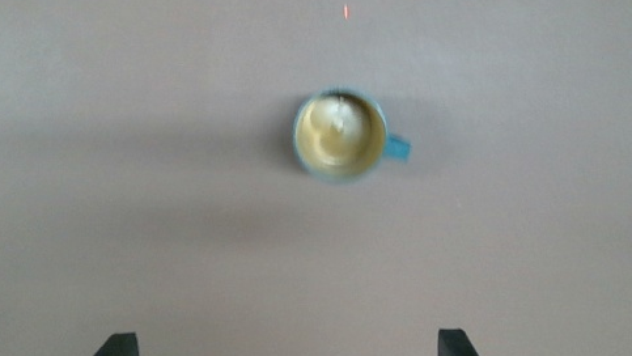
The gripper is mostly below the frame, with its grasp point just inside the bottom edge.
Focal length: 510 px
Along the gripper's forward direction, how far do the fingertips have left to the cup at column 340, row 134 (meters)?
about 0.372 m
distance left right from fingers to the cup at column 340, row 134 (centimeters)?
right by 3.3 cm
